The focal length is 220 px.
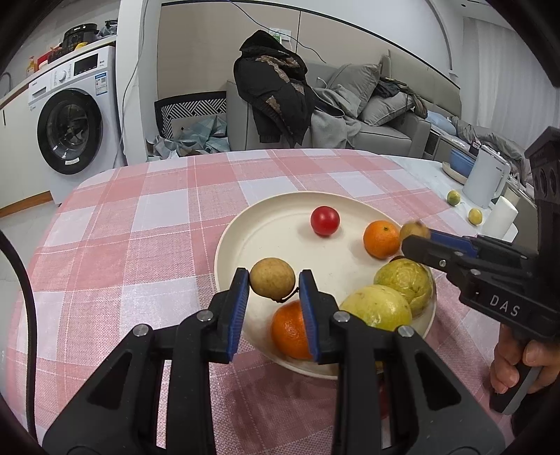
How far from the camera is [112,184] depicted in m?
0.28

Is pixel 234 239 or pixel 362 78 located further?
pixel 362 78

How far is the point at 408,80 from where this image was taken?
156.3cm

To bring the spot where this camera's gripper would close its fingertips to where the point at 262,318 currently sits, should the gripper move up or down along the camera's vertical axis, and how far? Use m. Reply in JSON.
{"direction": "down", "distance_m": 0.038}

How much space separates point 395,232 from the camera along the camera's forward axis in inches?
7.39

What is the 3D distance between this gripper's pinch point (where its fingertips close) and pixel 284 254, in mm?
68

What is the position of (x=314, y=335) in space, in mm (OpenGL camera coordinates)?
(15, -43, -70)

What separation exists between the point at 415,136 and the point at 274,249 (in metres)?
1.57

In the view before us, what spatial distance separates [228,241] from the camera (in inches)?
7.06

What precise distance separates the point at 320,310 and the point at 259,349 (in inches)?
2.13

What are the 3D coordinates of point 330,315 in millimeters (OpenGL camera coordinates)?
(22, -38, -77)

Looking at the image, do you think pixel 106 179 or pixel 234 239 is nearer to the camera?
pixel 234 239

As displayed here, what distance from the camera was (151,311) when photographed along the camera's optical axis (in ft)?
0.46

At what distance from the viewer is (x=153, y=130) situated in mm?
1143

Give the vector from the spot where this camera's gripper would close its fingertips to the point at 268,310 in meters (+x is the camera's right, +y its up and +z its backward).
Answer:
(-0.005, -0.035, -0.022)

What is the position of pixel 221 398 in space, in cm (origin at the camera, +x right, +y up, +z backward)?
(-3.4, -11.4, -9.8)

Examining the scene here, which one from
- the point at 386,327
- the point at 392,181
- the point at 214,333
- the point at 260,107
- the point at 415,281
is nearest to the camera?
the point at 214,333

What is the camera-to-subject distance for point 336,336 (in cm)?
6.8

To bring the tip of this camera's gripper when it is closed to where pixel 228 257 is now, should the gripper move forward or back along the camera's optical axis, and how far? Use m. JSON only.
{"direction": "forward", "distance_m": 0.042}

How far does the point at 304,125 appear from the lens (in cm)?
87.4

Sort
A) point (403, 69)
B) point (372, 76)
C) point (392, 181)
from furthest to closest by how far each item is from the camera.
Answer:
point (403, 69) > point (372, 76) > point (392, 181)

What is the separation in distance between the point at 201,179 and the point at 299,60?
3.409ft

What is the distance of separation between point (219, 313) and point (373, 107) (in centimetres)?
154.2

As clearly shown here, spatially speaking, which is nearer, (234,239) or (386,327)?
(386,327)

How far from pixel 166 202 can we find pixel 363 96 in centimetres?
138.7

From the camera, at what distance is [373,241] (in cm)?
19.1

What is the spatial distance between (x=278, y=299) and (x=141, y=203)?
23.1 cm
